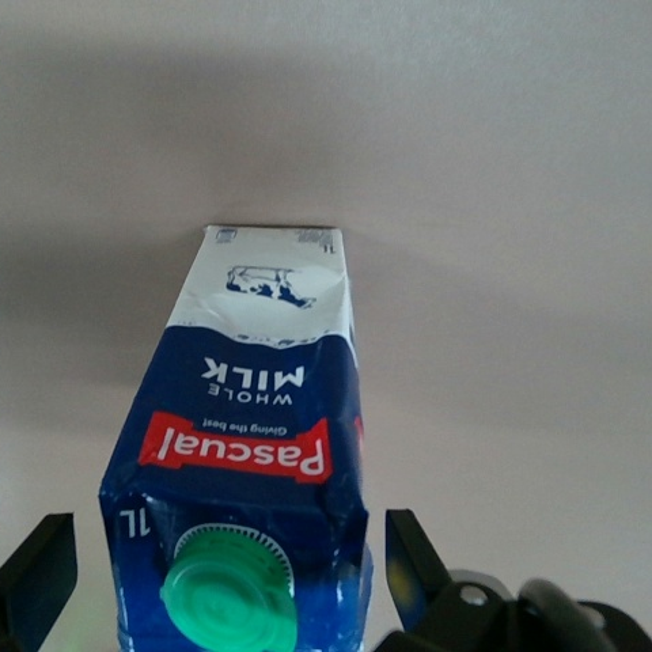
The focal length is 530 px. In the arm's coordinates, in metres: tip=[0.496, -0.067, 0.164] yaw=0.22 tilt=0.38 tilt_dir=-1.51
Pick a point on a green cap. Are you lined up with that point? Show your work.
Green cap: pixel (227, 598)
Going straight down, the gripper lands at: (230, 519)
Error right in the image ≈ 0.003 m
Error up in the image ≈ 0.014 m (as if seen from straight overhead; perspective puts the point's pixel below the landing spot)
Image right, in the arm's axes = (cos(yaw), sin(yaw)) = (cos(0.22), sin(0.22)) = (0.976, 0.218)
Image up, in the arm's axes = (-sin(yaw), cos(yaw)) = (-0.218, 0.976)
Move = error right * image right + error up * image up = 0.003 * (0.976, 0.218) + 0.014 * (-0.218, 0.976) = (0.000, 0.014) m
Goal = tip + move = (0.496, -0.067) + (0.000, 0.014) = (0.496, -0.053) m
Length of the move = sqrt(0.000^2 + 0.014^2) = 0.014 m
Lined up (within 0.02 m)? 0.014 < 0.02, so yes
